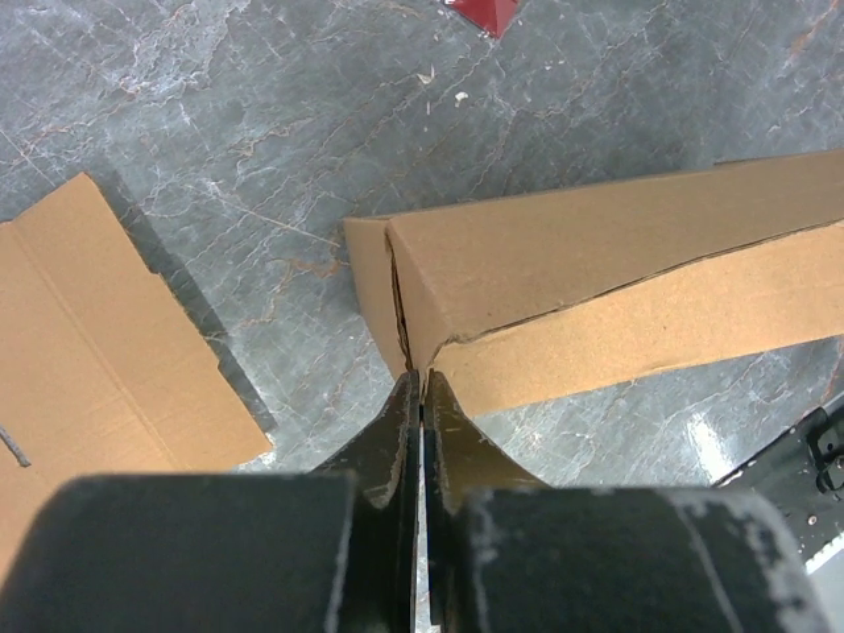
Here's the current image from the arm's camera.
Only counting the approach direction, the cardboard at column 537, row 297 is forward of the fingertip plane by 1.2 cm.
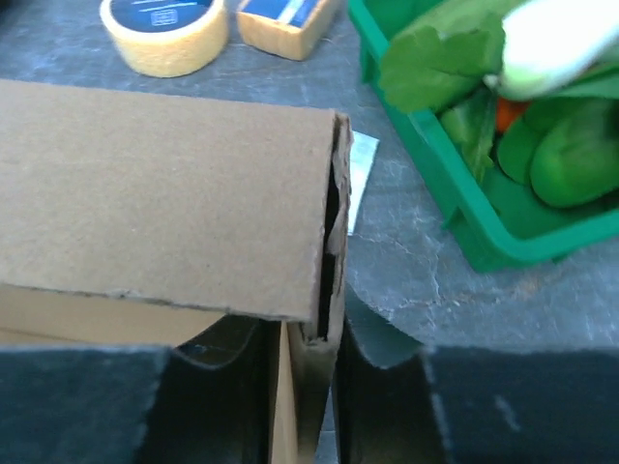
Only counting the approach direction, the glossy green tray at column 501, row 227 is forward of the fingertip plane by 4.8 cm.
